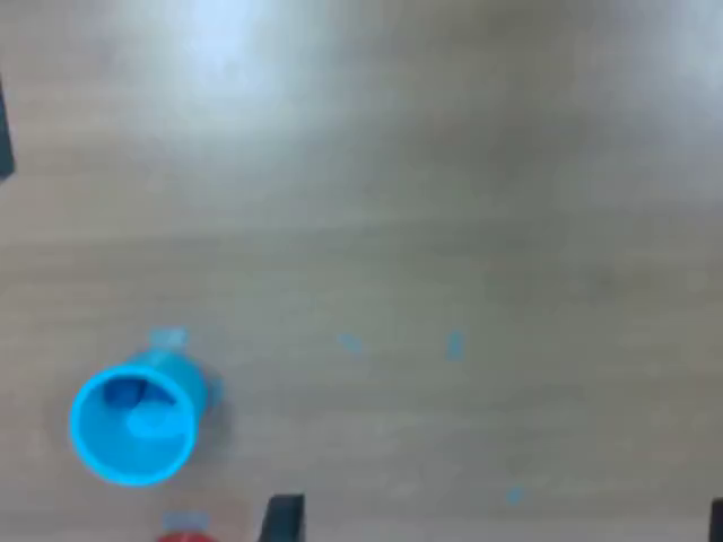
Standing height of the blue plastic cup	0.076 m
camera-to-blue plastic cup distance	0.619 m
